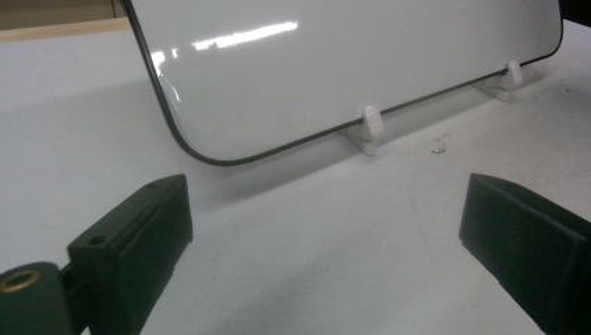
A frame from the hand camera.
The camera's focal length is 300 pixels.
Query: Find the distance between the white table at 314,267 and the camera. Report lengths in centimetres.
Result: roughly 16.1 cm
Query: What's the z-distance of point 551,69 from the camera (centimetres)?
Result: roughly 34.1 cm
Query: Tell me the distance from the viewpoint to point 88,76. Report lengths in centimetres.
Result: roughly 26.5 cm
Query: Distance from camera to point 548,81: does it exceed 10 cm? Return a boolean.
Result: true
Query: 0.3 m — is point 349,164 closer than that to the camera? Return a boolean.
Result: true
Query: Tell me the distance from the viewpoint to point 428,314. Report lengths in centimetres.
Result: roughly 14.8 cm
